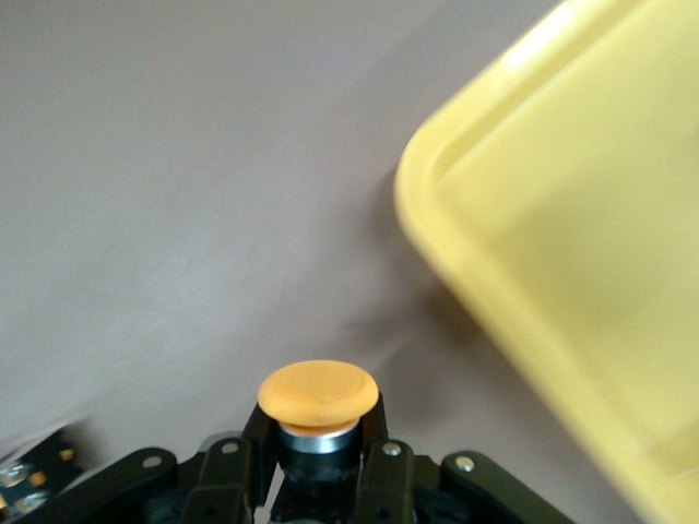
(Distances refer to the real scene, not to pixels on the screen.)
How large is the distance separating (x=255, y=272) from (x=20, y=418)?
163 mm

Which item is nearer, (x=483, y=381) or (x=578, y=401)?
(x=578, y=401)

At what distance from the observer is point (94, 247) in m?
0.229

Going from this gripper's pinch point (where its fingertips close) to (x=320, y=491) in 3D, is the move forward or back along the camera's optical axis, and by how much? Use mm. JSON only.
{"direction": "back", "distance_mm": 32}

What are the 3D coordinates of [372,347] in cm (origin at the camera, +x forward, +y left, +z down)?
(23.1, -1.1, 4.6)

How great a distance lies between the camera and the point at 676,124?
0.695 feet

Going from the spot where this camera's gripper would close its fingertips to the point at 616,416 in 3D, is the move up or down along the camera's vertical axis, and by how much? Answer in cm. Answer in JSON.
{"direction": "down", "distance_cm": 2.3}

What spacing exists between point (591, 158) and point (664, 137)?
1.49 inches

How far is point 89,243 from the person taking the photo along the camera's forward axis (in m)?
0.229

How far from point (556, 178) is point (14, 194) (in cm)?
28.8

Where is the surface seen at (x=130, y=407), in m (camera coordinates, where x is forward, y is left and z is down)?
(0.239, 0.126, 0.082)

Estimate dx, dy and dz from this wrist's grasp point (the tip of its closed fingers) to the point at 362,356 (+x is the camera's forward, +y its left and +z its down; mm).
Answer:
(68, -16, -9)

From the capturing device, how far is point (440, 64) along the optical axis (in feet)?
0.700

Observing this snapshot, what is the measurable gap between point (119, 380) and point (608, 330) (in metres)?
0.271

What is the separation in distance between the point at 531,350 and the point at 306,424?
0.395 feet

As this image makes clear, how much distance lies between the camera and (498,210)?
0.219m

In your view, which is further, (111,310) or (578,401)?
(111,310)

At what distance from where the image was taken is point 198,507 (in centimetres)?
8.6

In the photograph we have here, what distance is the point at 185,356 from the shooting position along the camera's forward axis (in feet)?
0.769

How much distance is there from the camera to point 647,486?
0.667 feet

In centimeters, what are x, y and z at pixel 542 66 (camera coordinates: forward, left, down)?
(19.3, -8.7, -9.1)

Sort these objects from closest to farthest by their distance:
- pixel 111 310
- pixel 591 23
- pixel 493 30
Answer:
pixel 591 23
pixel 493 30
pixel 111 310

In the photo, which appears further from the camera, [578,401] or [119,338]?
[119,338]

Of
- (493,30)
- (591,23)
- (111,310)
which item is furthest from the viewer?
(111,310)

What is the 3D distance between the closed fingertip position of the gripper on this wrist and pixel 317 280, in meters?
0.082

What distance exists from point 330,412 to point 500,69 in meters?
0.162

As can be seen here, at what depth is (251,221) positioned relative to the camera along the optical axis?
225 mm
